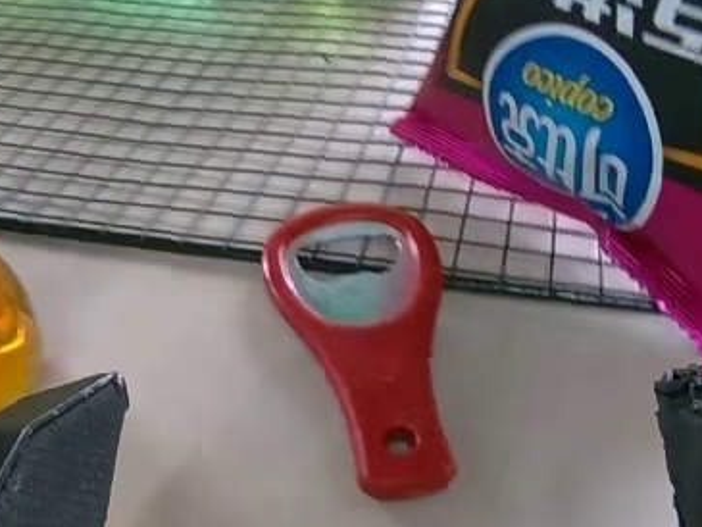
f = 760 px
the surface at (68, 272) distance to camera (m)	0.211
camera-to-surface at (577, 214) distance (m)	0.208
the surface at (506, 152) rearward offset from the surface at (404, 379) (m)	0.041
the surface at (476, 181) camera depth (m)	0.248
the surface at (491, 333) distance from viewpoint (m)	0.194
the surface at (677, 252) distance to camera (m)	0.182
